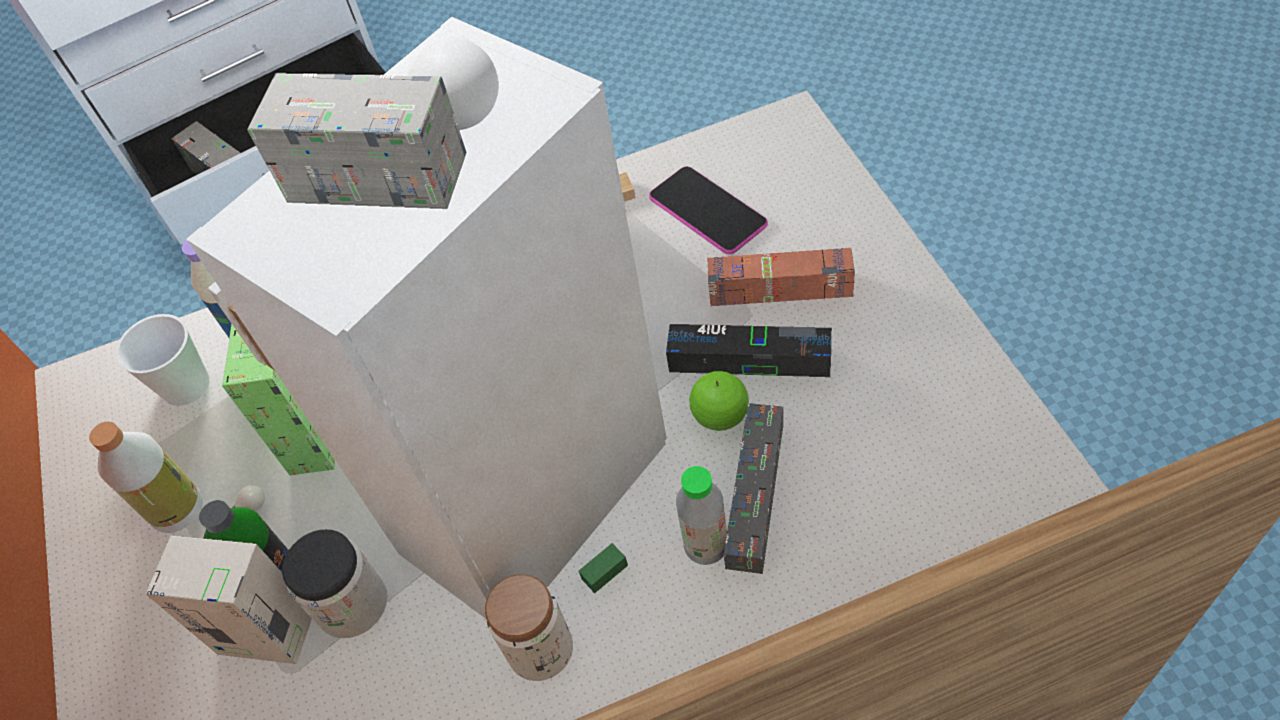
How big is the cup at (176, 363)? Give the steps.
Actual size: about 11.5 cm
Edges: (130, 327), (207, 387)
Size in pixels = sqrt((207 - 130)^2 + (387 - 327)^2) = 98 px
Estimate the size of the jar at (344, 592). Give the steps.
Actual size: about 12.3 cm
Edges: (296, 541), (373, 624)
Size in pixels = sqrt((373 - 296)^2 + (624 - 541)^2) = 113 px
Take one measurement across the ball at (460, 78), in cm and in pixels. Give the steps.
Actual size: about 6.3 cm
Edges: (427, 44), (491, 110)
Size in pixels = sqrt((491 - 427)^2 + (110 - 44)^2) = 92 px
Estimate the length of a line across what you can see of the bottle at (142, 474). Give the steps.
Actual size: about 6.5 cm
Edges: (121, 497), (165, 452)
Size in pixels = sqrt((165 - 121)^2 + (497 - 452)^2) = 63 px
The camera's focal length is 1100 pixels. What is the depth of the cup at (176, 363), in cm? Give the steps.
Depth = focal length * actual size / size in pixels = 1100 * 11.5 / 98 = 129.1 cm
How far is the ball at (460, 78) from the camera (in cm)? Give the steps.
Depth = focal length * actual size / size in pixels = 1100 * 6.3 / 92 = 75.3 cm
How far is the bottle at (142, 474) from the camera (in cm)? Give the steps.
Depth = focal length * actual size / size in pixels = 1100 * 6.5 / 63 = 113.5 cm
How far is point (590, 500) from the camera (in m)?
1.160
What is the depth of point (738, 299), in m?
1.353
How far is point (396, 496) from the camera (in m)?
0.986
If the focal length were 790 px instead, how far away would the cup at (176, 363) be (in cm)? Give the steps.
Depth = focal length * actual size / size in pixels = 790 * 11.5 / 98 = 92.7 cm
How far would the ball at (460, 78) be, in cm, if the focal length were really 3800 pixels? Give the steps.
Depth = focal length * actual size / size in pixels = 3800 * 6.3 / 92 = 260.2 cm
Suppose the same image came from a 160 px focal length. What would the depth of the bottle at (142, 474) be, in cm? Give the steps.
Depth = focal length * actual size / size in pixels = 160 * 6.5 / 63 = 16.5 cm
